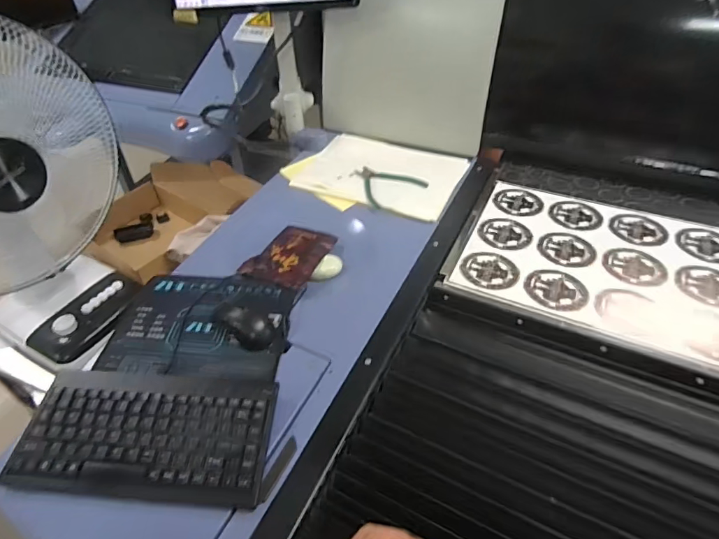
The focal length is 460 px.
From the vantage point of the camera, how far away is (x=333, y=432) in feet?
1.800

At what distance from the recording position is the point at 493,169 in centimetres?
98.2

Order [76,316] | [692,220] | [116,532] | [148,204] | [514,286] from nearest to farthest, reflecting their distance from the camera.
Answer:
[116,532], [514,286], [692,220], [76,316], [148,204]

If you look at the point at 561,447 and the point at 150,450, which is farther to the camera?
the point at 561,447

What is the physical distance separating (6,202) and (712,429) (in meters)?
1.083

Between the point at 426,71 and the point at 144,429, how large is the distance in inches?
34.73

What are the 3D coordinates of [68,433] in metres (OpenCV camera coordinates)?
(-0.344, 0.194, 0.510)

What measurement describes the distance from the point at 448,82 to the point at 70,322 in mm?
968

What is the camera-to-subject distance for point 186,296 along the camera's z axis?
70.5 centimetres

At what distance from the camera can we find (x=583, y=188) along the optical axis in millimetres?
927

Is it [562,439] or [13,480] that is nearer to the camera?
[13,480]

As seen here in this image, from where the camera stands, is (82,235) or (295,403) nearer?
(295,403)

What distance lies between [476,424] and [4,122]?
93.4 cm

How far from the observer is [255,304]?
26.59 inches

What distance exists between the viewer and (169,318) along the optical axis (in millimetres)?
671

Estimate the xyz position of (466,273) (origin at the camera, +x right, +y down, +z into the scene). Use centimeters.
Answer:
(16.9, 0.6, 74.8)

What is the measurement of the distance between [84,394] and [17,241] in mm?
478

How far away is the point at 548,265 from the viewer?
0.766m

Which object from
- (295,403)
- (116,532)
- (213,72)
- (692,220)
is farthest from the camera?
(213,72)

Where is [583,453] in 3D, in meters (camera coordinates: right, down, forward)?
(0.265, 0.220, 0.569)

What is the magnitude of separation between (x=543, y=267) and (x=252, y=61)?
1.399 metres

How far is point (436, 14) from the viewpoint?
956 mm

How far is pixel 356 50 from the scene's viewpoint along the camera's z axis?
3.331 feet
